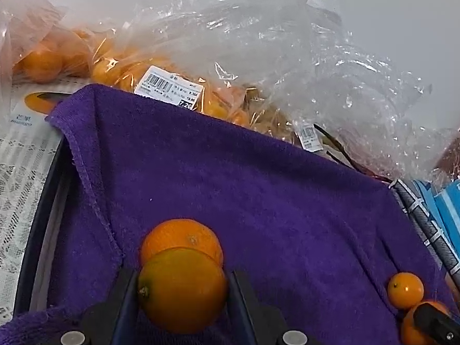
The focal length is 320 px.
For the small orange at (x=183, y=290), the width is 3.2 centimetres.
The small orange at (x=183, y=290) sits 10.8 centimetres from the camera.
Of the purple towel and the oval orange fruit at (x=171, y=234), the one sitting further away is the purple towel.
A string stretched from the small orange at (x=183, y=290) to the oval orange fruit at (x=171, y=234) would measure 4.4 centimetres.
